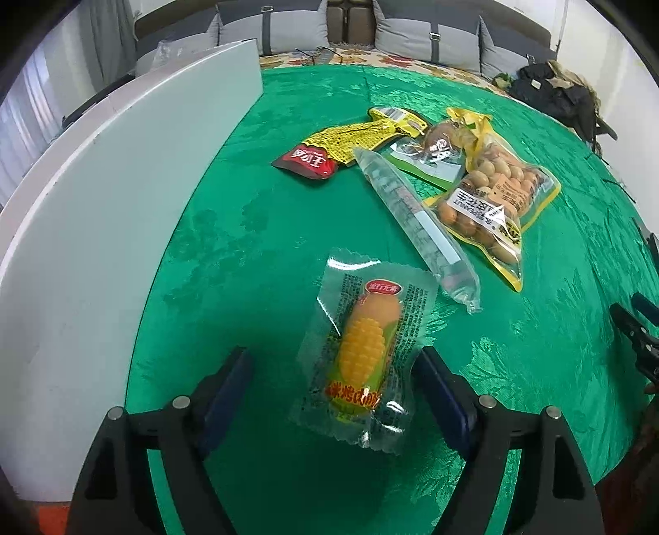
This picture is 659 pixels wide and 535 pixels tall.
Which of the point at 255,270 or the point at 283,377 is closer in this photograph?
the point at 283,377

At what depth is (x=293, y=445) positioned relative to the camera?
99mm

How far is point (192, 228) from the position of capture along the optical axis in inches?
6.42

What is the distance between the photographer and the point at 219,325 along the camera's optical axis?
0.419 feet

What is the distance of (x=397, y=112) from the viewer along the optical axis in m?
0.219

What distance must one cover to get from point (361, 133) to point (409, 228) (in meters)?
0.118

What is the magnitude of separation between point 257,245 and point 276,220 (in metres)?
0.023

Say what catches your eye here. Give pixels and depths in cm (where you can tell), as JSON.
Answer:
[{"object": "clear wrapper", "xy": [363, 350]}, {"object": "long clear tube pack", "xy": [416, 222]}, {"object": "green-backed pack", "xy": [428, 157], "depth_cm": 19.4}, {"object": "white board", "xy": [103, 206]}]

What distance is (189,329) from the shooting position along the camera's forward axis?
12.6 centimetres

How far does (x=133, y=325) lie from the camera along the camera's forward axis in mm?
119

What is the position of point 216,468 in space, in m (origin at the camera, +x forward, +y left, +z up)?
(0.090, 0.057, -0.091)

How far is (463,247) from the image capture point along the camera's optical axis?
0.500 ft

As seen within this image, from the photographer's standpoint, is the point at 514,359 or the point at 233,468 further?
the point at 514,359

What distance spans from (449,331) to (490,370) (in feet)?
0.112

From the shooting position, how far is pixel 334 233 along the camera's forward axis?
0.519 feet

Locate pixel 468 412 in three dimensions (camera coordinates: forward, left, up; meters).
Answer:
(0.065, -0.043, -0.041)

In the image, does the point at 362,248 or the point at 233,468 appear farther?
the point at 362,248

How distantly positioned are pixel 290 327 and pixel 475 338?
0.102m
